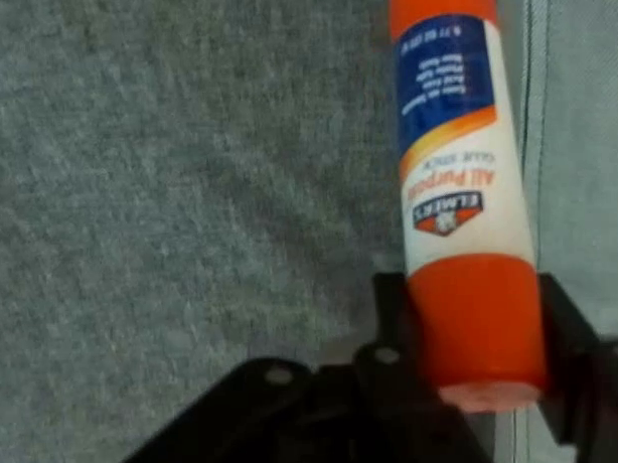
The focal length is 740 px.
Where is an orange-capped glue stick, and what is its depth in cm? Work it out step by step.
Location: (468, 239)
Edges: (401, 195), (521, 180)
Size in pixels = √((521 − 401)² + (195 − 180)²) = 121 px
Real size ≈ 2.6 cm
Depth = focal length × real size / size in pixels = 740 × 2.6 / 121 = 15.9 cm
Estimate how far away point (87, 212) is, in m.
0.446
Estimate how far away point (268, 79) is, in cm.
39.3
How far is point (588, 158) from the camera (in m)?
0.285
